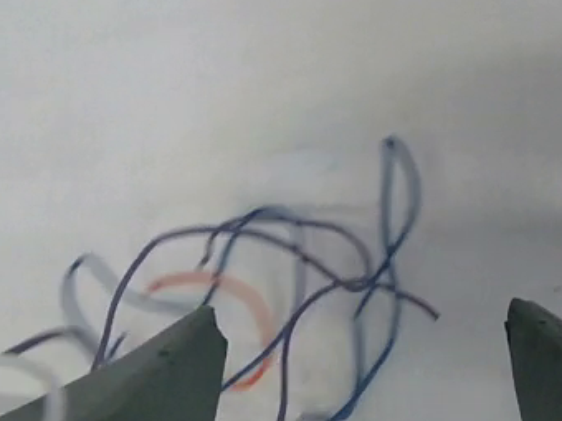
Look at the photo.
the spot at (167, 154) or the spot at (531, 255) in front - the spot at (531, 255)
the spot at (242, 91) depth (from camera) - 22 cm
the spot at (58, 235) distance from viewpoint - 27 cm
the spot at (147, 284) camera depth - 24 cm
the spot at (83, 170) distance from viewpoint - 26 cm
